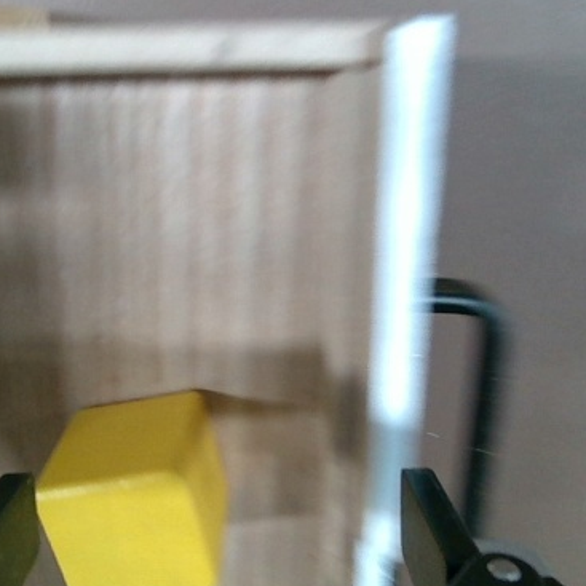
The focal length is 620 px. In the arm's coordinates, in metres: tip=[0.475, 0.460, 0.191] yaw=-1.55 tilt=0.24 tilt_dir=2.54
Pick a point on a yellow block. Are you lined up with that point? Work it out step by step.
Yellow block: pixel (133, 487)
Spot straight below the gripper: (256, 352)
Gap right in the picture ≈ -0.026 m
Gap up in the picture ≈ -0.010 m
Picture right, in the arm's axes = (cos(yaw), sin(yaw)) = (cos(-1.55), sin(-1.55)) = (0.021, -1.000)
Picture up, in the arm's axes = (-sin(yaw), cos(yaw)) = (1.000, 0.021)
Move = gap right · picture right + gap up · picture up = -0.026 · (0.021, -1.000) + (-0.010) · (1.000, 0.021) = (-0.011, 0.026) m
New position = tip + move = (0.475, 0.460) + (-0.011, 0.026) = (0.464, 0.486) m
Distance to move = √((-0.011)² + 0.026²) = 0.028 m
Lined up (within 0.02 m)? 0.028 ≥ 0.02, so no
